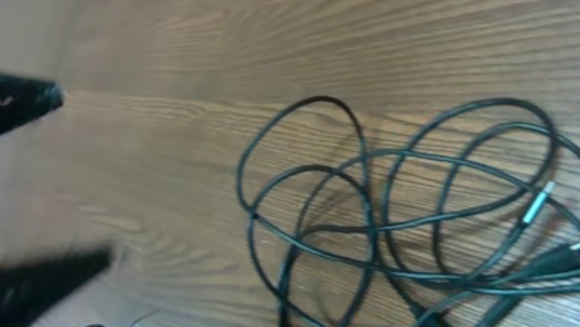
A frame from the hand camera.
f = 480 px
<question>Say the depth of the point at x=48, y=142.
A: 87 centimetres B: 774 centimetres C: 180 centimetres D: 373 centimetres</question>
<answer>A</answer>
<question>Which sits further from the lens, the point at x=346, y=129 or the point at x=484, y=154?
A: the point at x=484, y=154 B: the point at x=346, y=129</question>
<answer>B</answer>
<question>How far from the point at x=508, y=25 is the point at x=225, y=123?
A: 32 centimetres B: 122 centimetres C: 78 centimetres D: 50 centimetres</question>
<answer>A</answer>
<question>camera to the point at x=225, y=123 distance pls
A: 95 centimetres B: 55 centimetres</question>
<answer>B</answer>
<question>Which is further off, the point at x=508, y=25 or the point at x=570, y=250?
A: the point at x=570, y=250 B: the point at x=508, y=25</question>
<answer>B</answer>
